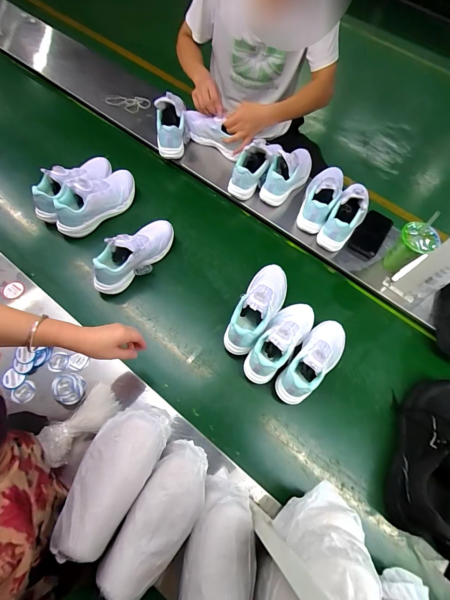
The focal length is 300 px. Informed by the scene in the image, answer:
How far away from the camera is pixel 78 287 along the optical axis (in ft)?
2.789

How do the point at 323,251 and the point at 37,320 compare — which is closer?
the point at 37,320

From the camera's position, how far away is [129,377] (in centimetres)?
68.3

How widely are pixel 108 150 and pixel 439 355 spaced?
121.1 cm

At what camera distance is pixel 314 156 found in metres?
1.232

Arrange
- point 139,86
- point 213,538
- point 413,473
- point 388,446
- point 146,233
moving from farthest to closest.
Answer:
point 139,86, point 146,233, point 388,446, point 413,473, point 213,538

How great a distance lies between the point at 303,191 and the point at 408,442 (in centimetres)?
75.1

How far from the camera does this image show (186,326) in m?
0.772

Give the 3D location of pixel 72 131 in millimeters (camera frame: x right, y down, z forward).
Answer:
(-571, -632, 1126)

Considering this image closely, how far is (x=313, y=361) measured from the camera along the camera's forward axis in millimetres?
642

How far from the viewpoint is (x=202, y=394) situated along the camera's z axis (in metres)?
0.697

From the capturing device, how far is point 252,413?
2.250 feet

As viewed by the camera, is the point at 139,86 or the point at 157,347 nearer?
the point at 157,347

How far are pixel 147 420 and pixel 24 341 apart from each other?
0.770 feet

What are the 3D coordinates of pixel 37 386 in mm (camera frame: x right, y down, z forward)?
(-408, 187, 653)

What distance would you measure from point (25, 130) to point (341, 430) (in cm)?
152.2

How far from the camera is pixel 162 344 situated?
0.741 metres

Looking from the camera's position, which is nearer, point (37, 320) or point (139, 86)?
point (37, 320)

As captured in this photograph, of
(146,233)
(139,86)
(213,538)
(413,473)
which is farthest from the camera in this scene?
(139,86)

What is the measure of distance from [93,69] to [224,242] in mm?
920

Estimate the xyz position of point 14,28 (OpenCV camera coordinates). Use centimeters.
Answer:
(-94.1, -121.5, 134.4)

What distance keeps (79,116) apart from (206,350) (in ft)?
3.312

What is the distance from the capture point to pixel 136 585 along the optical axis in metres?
0.409
